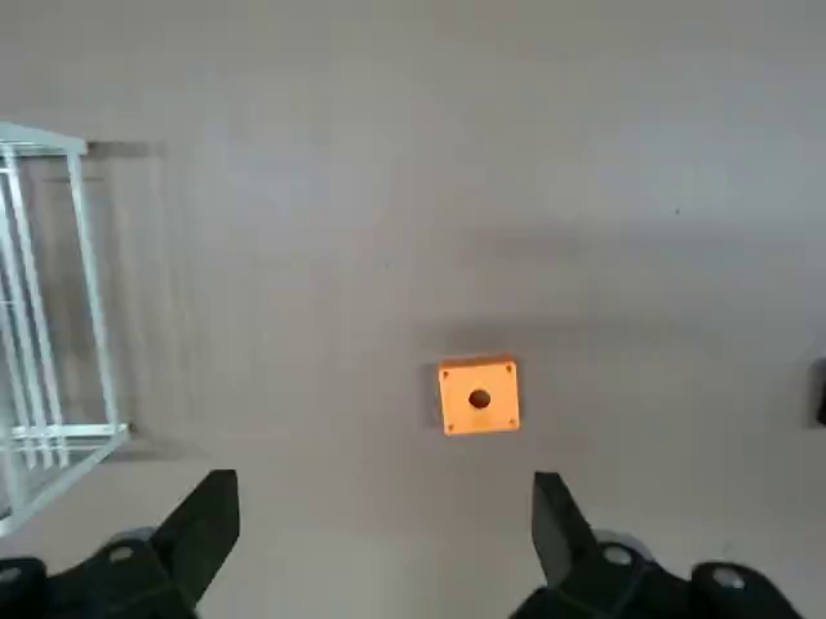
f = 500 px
Distance from the fingertips to the orange button box at [479, 397]: 37 centimetres.
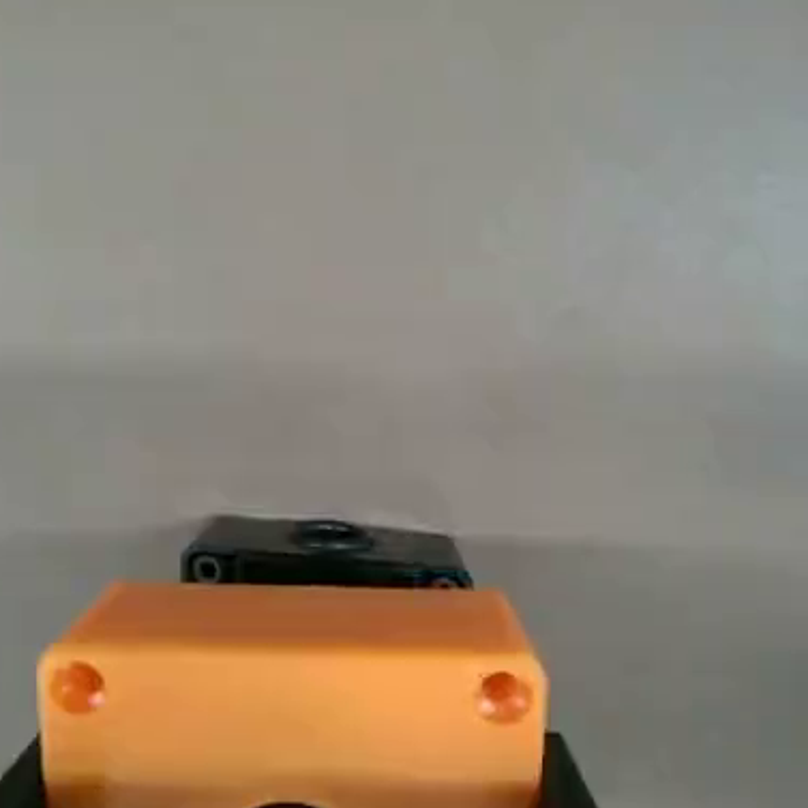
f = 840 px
Distance from the fingertips to the orange button box at [292, 785]: 3 centimetres.
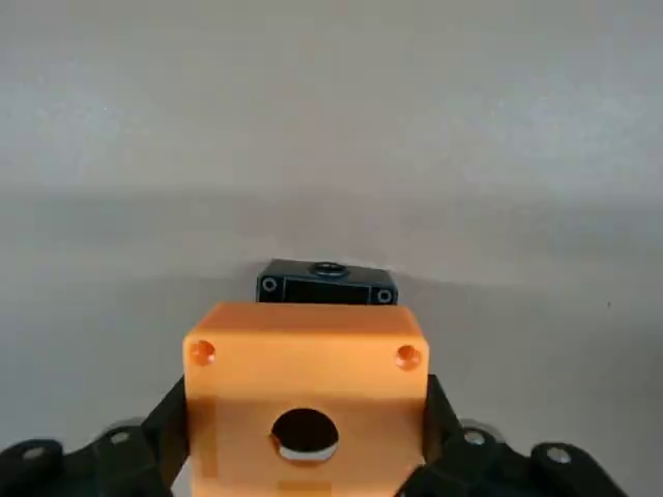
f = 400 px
Distance from the fingertips to the orange button box at [306, 388]: 3 centimetres.
